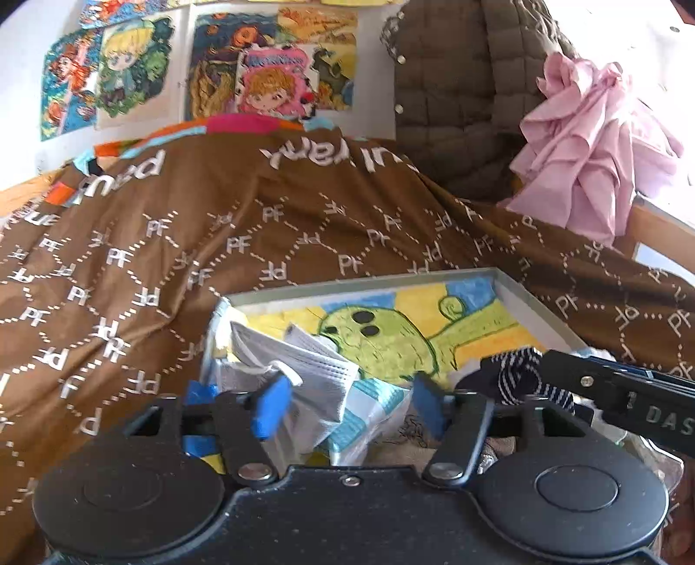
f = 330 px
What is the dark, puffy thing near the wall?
A quilted jacket
For this image, determine the depth of the quilted jacket near <456, 100>. Report lengths in mm. A rough figure will do.
The z-distance from the camera to the quilted jacket near <456, 100> is 609 mm.
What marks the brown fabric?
It has white letters and dotted lines printed all over it.
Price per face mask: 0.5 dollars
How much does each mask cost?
Each face mask costs 0.5 dollars.
How far from the camera would you say the brown blanket near <216, 226> is, in mm? A rough figure will do.
The camera depth at the brown blanket near <216, 226> is 422 mm.
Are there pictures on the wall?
Yes, several colourful pictures are on the wall.
What is the distance between the camera and the shallow grey box near <360, 285>, in mm? A rough figure will do.
The estimated depth of the shallow grey box near <360, 285> from the camera is 387 mm.
